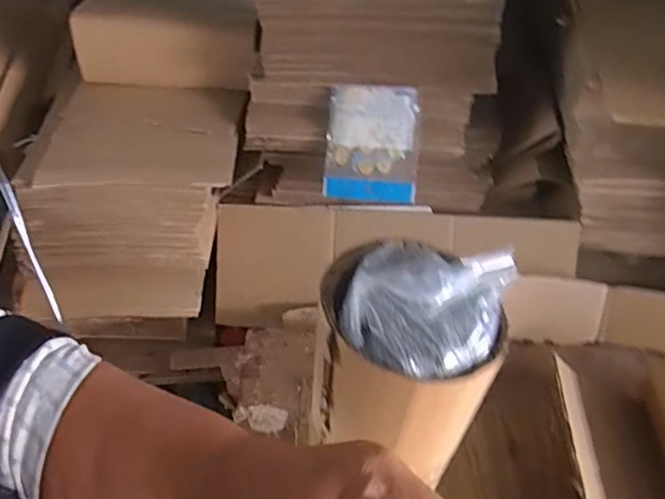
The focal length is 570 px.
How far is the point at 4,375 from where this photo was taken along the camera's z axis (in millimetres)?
280

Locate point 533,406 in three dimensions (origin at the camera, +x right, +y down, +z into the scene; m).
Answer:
(0.288, 0.224, 0.807)

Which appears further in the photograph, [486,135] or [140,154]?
[486,135]

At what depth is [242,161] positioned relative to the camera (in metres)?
0.889

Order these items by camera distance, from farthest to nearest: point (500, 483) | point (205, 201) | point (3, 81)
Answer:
point (3, 81), point (205, 201), point (500, 483)

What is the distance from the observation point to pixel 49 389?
0.917 feet

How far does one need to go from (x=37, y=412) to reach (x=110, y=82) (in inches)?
29.94

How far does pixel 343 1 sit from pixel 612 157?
0.440 m

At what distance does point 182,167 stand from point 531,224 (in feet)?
1.768

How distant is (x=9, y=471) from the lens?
0.885ft

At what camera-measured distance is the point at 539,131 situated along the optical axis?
89.0 centimetres

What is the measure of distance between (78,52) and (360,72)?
43.9 centimetres

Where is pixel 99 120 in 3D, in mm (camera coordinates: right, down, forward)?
(-365, -202, 887)

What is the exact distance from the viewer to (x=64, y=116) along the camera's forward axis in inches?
34.73

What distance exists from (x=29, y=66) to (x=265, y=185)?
51.0 centimetres

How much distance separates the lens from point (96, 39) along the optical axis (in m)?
0.867

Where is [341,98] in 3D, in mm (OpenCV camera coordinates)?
(13, -223, 834)

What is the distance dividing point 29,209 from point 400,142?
0.549m

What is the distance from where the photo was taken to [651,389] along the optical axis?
0.783 meters

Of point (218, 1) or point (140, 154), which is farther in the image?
point (218, 1)

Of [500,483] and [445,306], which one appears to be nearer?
[445,306]

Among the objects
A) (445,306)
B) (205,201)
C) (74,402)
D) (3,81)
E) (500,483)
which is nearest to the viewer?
(74,402)

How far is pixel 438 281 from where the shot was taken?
35.4 centimetres
